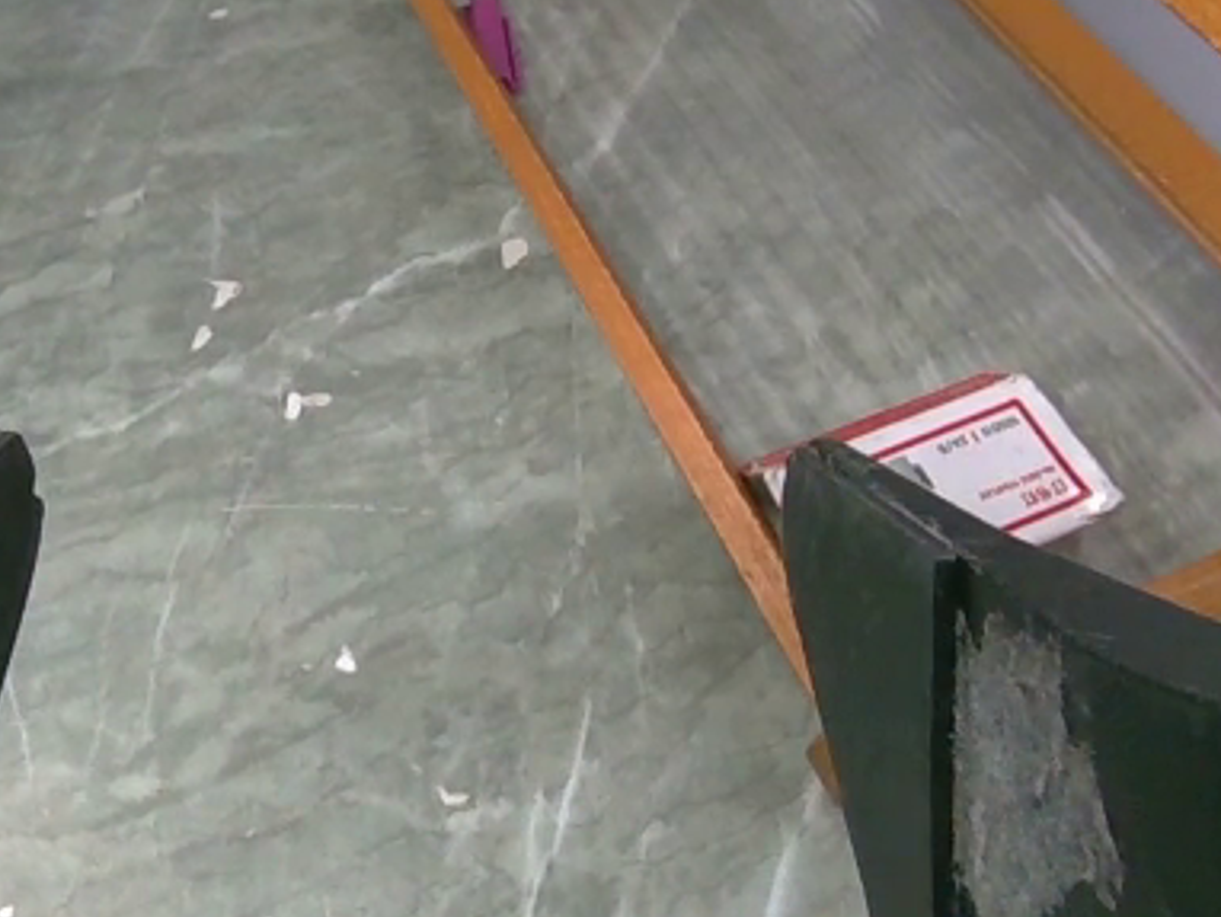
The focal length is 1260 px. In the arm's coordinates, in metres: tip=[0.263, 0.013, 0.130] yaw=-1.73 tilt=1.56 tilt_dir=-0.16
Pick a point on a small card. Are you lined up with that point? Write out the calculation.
Small card: pixel (989, 445)
Where the gripper would land if it went straight down: (427, 798)
Error right in the image: about 0.122 m
Error up in the image: about 0.070 m
Image right, in the arm's axes = (cos(yaw), sin(yaw)) = (cos(-1.73), sin(-1.73)) = (-0.159, -0.987)
Image up, in the arm's axes = (-sin(yaw), cos(yaw)) = (0.987, -0.159)
Move = error right * image right + error up * image up = 0.122 * (-0.159, -0.987) + 0.070 * (0.987, -0.159) = (0.050, -0.132) m
New position = tip + move = (0.263, 0.013) + (0.050, -0.132) = (0.313, -0.119) m
Distance to move = sqrt(0.050^2 + (-0.132)^2) = 0.141 m
Lined up (within 0.02 m)? 0.141 >= 0.02, so no
